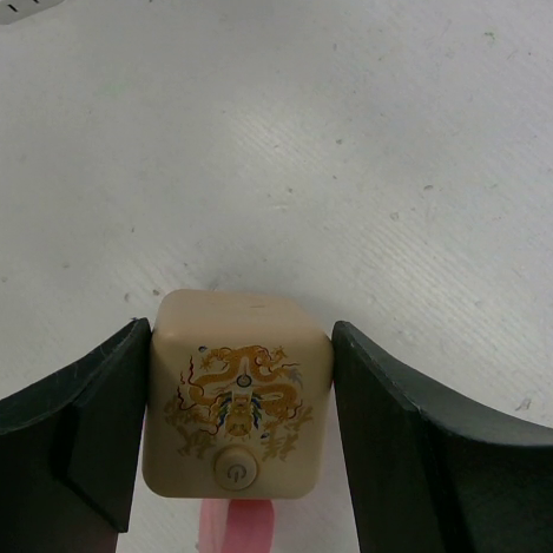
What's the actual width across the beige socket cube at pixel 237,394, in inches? roughly 2.1 in
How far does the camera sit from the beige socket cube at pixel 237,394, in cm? The depth is 13.5 cm.
